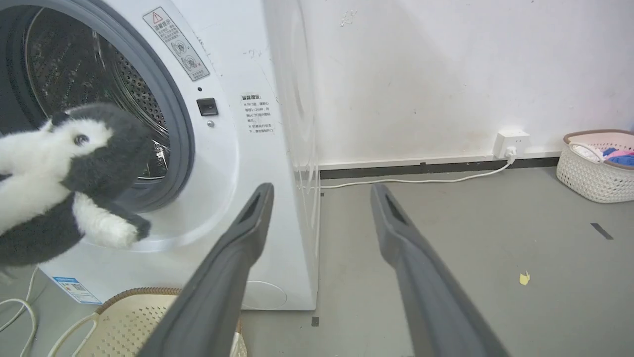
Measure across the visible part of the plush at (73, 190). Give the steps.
Physical span ≈ 14.0 cm
Endpoints: (58, 112), (83, 237)
Span in pixels = sqrt((83 - 58)^2 + (237 - 112)^2) = 127 px
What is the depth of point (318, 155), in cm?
92.4
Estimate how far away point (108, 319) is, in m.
0.447
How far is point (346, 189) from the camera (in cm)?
91.8
